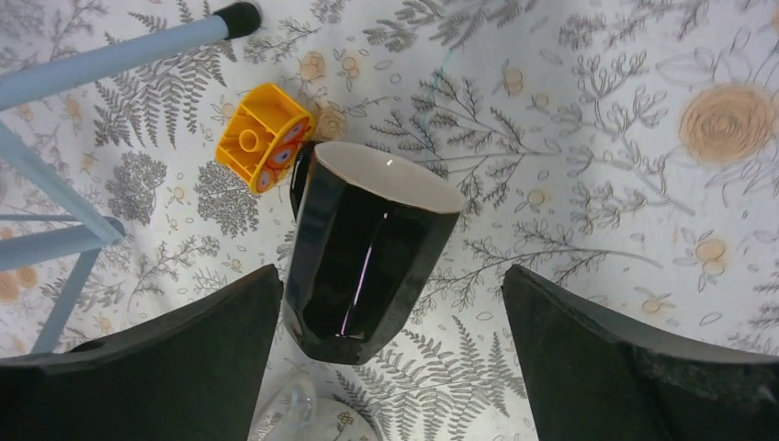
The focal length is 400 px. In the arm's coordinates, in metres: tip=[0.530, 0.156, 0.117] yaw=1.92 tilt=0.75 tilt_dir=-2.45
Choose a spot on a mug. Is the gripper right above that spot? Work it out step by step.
Mug: at (377, 209)
Spot straight below the gripper: (416, 250)
Error right in the image ≈ -0.015 m
Error up in the image ≈ 0.021 m
Image right, in the arm's axes = (cos(yaw), sin(yaw)) = (cos(1.92), sin(1.92)) = (-0.342, 0.940)
Image up, in the arm's axes = (-sin(yaw), cos(yaw)) = (-0.940, -0.342)
Move = error right * image right + error up * image up = -0.015 * (-0.342, 0.940) + 0.021 * (-0.940, -0.342) = (-0.015, -0.021) m
Goal = tip + move = (0.530, 0.156) + (-0.015, -0.021) = (0.515, 0.135) m
Length of the move = sqrt((-0.015)^2 + (-0.021)^2) = 0.026 m
Lined up (within 0.02 m)? 0.026 >= 0.02, so no
